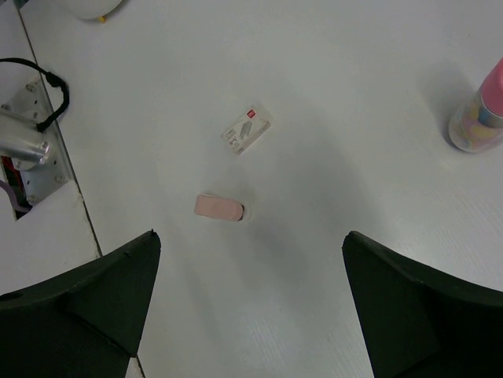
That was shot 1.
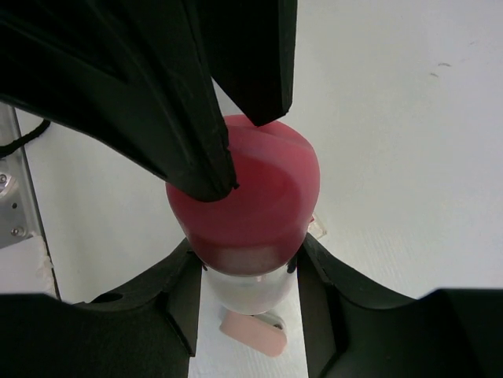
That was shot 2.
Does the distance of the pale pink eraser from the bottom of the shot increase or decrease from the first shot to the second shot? Decrease
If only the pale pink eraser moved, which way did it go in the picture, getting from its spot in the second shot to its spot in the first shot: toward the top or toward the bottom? Toward the top
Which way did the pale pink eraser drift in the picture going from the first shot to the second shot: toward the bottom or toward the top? Toward the bottom
